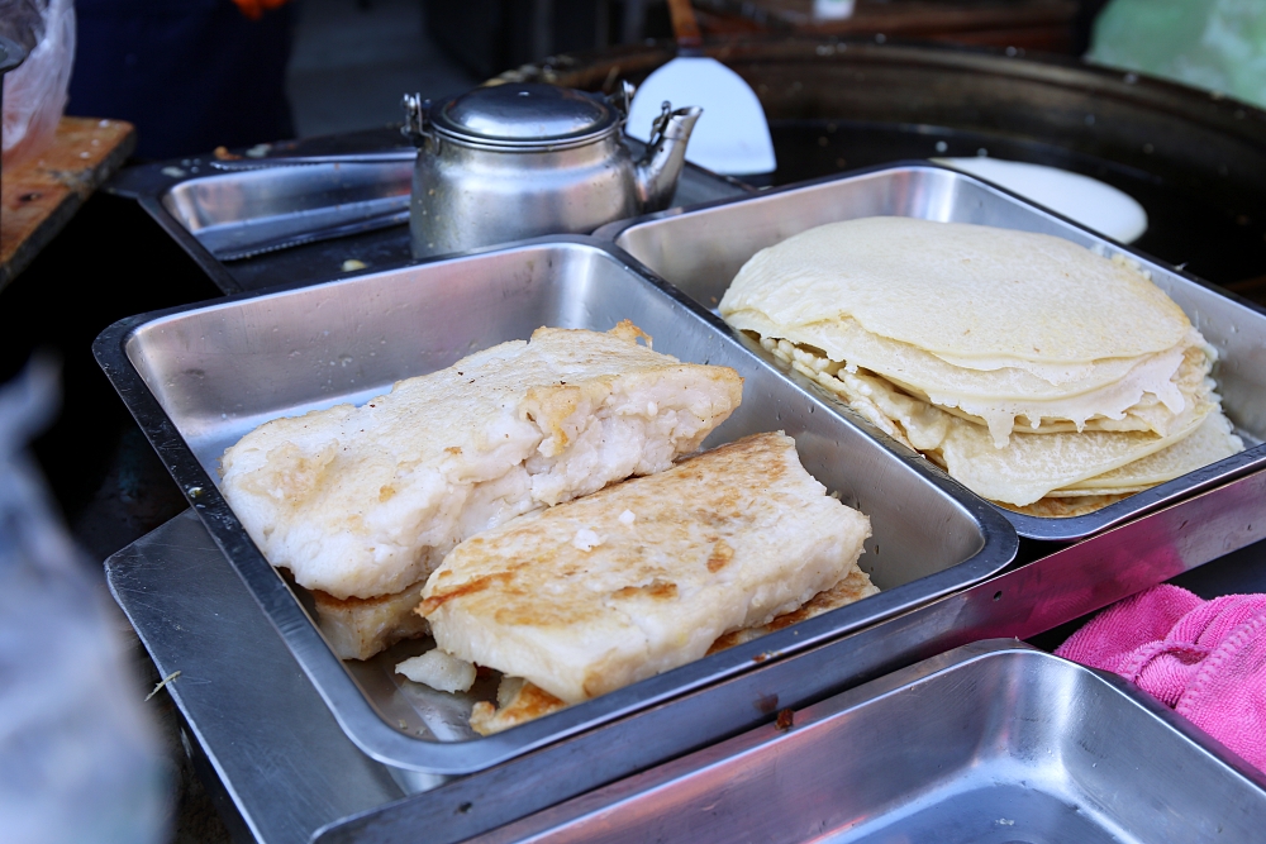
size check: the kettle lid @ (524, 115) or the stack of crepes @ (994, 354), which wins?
The stack of crepes
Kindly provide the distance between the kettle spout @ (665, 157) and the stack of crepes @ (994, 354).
Approximately 25.0cm
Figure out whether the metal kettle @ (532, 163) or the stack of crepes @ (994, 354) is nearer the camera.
The stack of crepes
